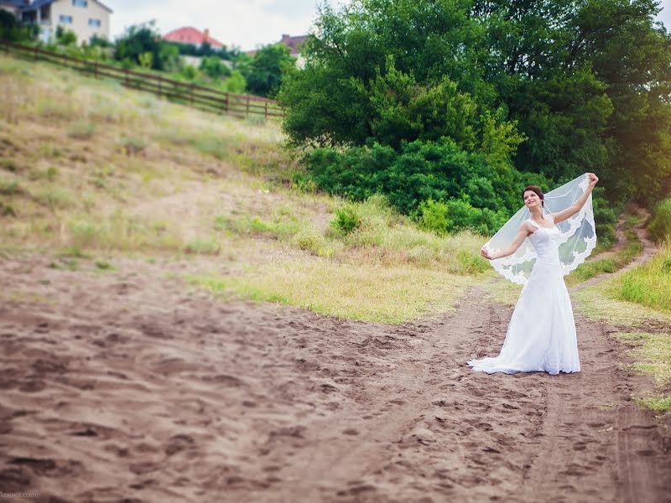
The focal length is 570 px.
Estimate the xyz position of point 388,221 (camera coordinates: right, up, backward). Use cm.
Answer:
(149, 83, -1582)

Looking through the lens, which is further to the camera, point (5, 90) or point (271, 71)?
point (271, 71)

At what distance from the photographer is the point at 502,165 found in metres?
20.7

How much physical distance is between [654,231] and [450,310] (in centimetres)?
1614

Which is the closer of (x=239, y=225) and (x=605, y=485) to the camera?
(x=605, y=485)

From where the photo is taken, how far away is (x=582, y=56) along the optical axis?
25.6 m

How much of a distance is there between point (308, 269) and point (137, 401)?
564 centimetres

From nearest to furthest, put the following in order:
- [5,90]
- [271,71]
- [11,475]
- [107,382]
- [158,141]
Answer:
[11,475]
[107,382]
[5,90]
[158,141]
[271,71]

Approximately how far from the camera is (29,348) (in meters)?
4.97

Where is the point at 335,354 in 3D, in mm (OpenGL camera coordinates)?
(4, -1233, -6789)

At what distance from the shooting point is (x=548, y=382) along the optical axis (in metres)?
6.37

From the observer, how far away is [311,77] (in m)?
19.8

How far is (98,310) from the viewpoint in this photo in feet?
19.6

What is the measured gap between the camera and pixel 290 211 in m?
12.2

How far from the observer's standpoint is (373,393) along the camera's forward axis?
229 inches

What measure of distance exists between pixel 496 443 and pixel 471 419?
494 millimetres

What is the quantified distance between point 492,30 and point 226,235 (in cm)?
1805

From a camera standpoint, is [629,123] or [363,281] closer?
[363,281]

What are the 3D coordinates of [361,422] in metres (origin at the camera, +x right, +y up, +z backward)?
(0.23, -1.51, -5.00)

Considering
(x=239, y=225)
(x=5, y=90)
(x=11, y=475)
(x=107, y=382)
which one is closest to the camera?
(x=11, y=475)

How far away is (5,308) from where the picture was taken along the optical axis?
535cm

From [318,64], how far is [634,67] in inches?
604

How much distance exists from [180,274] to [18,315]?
241 centimetres
